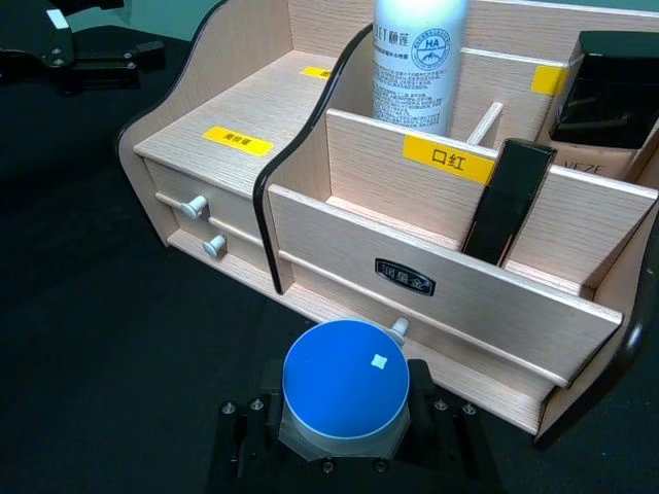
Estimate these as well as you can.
How far apart, point to point, are the spot at pixel 555,103 and the spot at pixel 288,292 (cm)? Round it. Format: JSON
Answer:
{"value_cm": 18}
I'm wondering how far the spot at pixel 180,314 is from the spot at pixel 555,213. Measure in cm. Round it. Format: JSON
Answer:
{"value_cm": 22}
Camera distance of the spot at pixel 180,314 (cm)? Round it. Format: JSON
Answer:
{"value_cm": 26}
